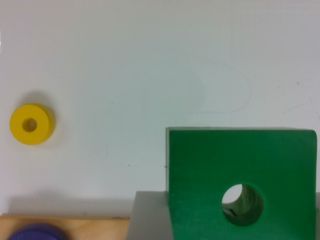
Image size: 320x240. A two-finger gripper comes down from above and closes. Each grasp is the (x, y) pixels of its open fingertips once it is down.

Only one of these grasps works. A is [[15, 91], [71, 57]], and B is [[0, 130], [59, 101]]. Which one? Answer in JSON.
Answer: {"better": "B", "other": "misses"}

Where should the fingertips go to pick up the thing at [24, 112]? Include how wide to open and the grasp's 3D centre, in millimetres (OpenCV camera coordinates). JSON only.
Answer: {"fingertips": [[30, 94], [36, 153]], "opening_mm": 68, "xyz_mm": [-146, 5, 356]}

